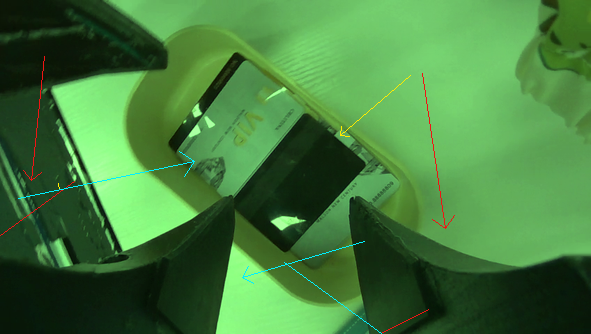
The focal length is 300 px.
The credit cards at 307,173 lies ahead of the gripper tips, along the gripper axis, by forty-five millimetres.
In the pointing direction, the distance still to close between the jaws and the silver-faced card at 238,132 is seventy millimetres.
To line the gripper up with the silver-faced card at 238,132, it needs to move thirty-seven millimetres left.
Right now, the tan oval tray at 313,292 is seventy-one millimetres from the gripper tips.
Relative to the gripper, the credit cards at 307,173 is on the right.
